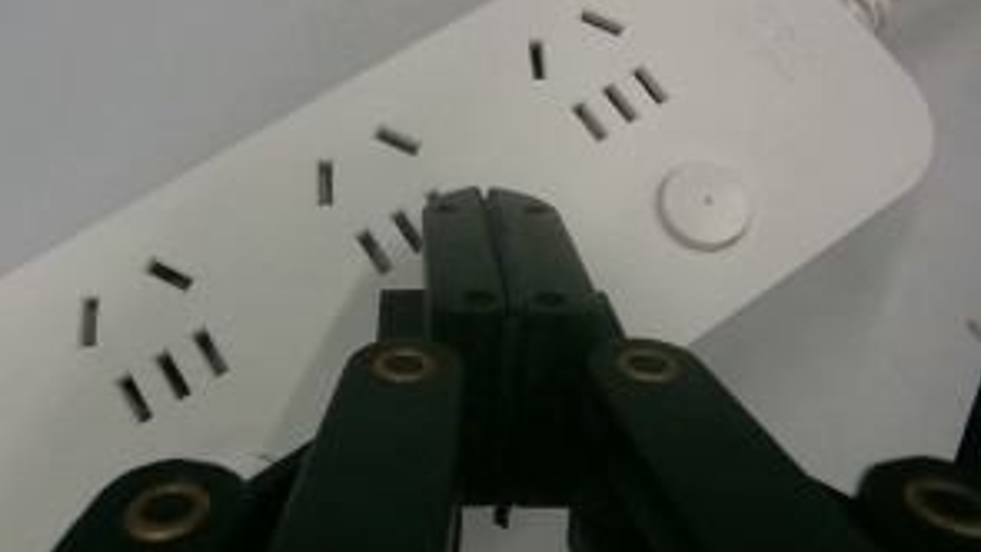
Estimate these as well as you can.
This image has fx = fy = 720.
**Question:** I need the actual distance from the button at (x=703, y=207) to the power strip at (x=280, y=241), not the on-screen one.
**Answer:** Roughly 0.07 meters.

